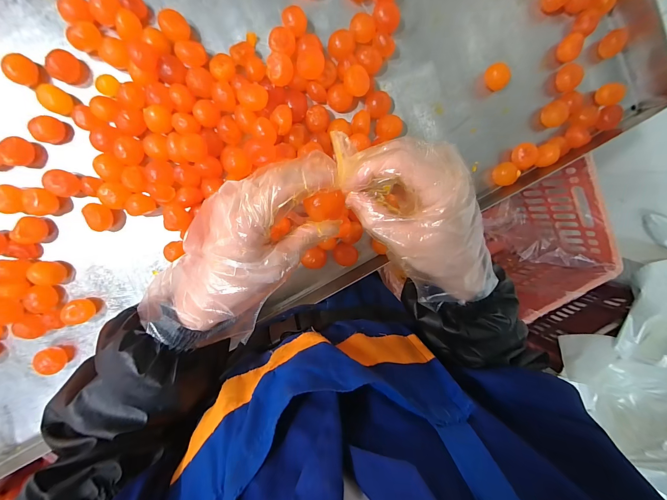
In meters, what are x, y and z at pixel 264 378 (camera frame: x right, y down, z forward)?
(-0.055, 0.103, 0.230)

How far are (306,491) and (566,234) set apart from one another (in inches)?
30.30

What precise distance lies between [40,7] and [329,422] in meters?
0.519

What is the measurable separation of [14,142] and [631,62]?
79.4cm

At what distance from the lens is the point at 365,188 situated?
0.187 meters

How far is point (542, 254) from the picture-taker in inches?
26.44

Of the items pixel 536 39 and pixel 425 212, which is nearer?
pixel 425 212

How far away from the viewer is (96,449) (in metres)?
0.212

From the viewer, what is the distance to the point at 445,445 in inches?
7.59

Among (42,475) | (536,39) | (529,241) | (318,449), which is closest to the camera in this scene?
(318,449)

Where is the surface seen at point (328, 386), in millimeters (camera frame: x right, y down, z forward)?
(-3, 92, 194)

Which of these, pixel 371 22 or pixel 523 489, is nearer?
pixel 523 489

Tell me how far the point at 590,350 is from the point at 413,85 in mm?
680

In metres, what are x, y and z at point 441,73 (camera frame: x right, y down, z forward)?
(0.143, -0.235, 0.384)

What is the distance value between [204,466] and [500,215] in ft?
2.758

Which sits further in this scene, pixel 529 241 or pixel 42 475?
pixel 529 241

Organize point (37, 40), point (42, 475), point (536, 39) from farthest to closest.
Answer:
point (536, 39)
point (37, 40)
point (42, 475)

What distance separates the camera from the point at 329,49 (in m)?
0.355

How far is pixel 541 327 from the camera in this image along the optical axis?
76.7 centimetres

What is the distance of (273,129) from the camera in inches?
13.22

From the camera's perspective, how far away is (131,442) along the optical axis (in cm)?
22.1

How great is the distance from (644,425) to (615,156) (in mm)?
593

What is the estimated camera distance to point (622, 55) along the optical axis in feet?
1.348
